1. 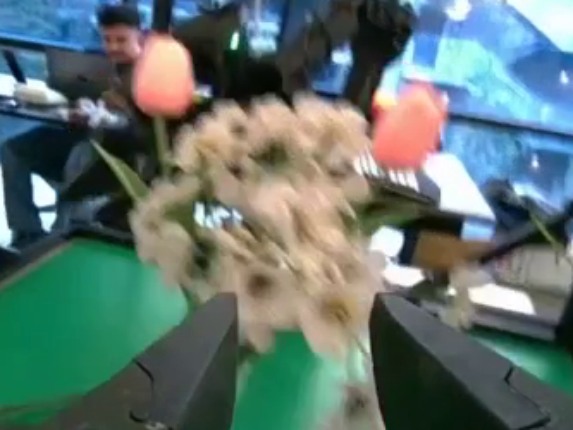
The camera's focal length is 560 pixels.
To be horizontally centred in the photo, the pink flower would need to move right.
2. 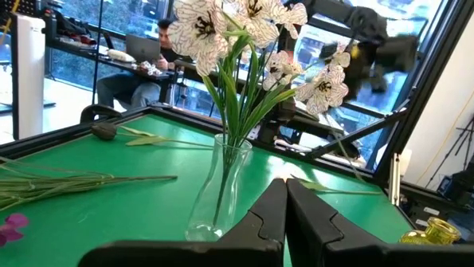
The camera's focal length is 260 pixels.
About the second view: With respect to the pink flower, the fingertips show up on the right side of the frame.
